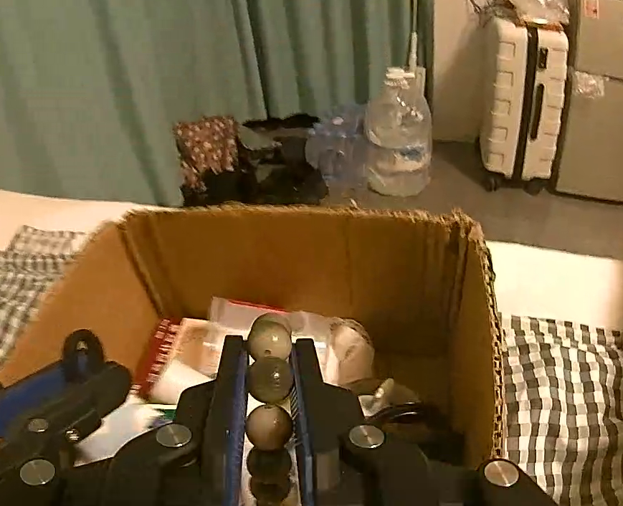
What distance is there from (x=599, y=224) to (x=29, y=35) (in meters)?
1.972

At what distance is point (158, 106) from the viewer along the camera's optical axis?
4.574ft

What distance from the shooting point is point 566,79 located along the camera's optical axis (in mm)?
1325

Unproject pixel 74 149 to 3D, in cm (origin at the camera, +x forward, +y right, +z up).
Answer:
(109.5, -65.5, 29.2)

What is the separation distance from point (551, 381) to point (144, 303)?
0.359m

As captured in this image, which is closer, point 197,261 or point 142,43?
point 197,261

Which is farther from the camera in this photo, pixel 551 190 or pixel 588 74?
pixel 551 190

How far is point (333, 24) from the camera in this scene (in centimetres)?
169.2

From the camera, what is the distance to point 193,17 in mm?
1515

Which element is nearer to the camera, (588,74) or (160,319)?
(160,319)

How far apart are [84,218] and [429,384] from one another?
524 millimetres

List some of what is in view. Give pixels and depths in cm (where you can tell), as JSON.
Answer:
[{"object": "bead bracelet", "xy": [268, 378]}, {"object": "checked blanket", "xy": [611, 401], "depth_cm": 30.4}]

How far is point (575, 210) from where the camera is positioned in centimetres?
155.0

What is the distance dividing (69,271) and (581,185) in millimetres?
1751

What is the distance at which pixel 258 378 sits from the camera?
0.371 ft

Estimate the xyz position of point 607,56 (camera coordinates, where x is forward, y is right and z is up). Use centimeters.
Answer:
(116.7, 103.9, 65.1)

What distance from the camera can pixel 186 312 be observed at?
0.376 meters

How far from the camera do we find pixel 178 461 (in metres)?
0.074
